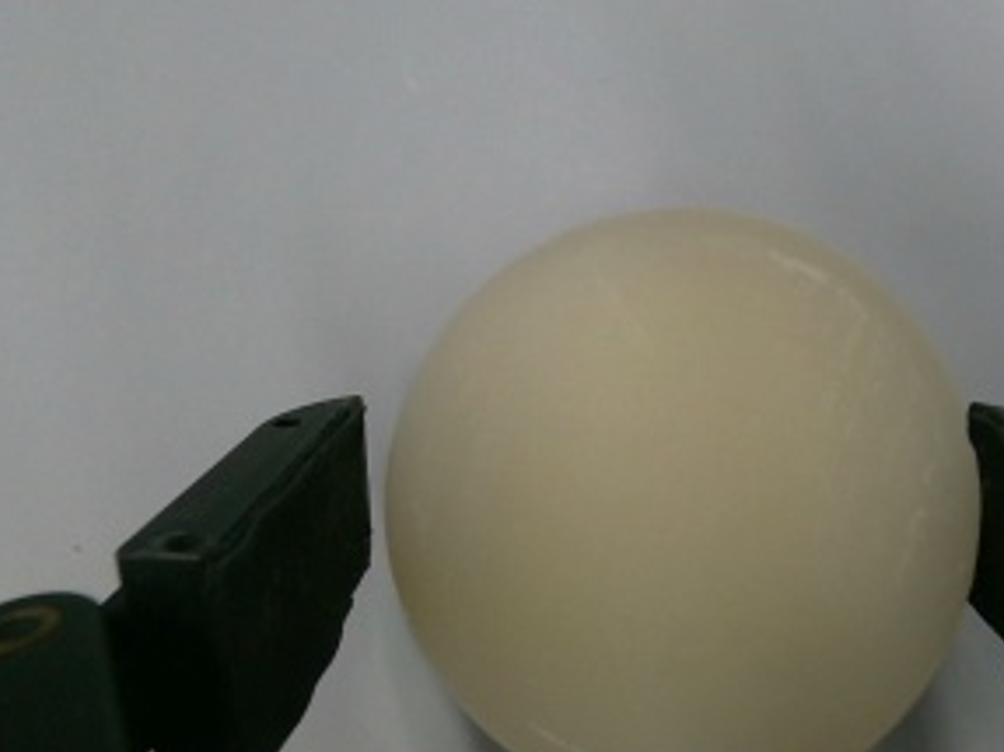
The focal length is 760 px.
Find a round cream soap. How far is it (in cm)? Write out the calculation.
Location: (683, 494)
Edges: (390, 505), (977, 505)
Size in pixels = 977 − 390 = 587 px
Real size ≈ 6.2 cm
Depth = focal length × real size / size in pixels = 760 × 6.2 / 587 = 8.0 cm
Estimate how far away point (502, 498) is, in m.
0.081
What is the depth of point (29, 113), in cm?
12.5
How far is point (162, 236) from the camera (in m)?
0.121
